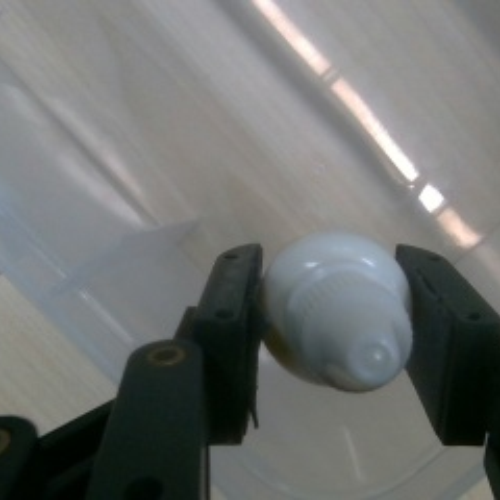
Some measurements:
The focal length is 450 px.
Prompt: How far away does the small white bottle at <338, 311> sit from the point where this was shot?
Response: 7.5 centimeters

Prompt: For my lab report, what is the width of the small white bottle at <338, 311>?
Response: 2.8 centimeters

